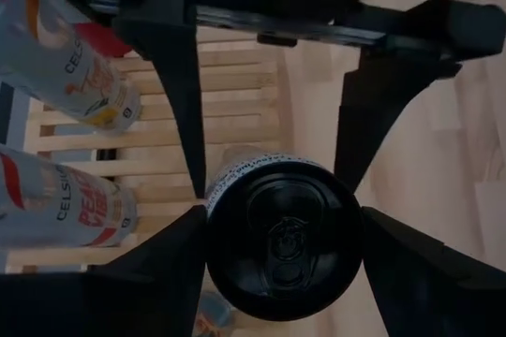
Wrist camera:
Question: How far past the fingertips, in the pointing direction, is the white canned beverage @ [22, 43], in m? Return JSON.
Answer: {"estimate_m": 0.081}

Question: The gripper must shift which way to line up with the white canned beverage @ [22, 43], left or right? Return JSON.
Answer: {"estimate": "left"}

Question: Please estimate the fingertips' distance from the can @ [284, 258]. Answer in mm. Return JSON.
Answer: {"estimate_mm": 22}

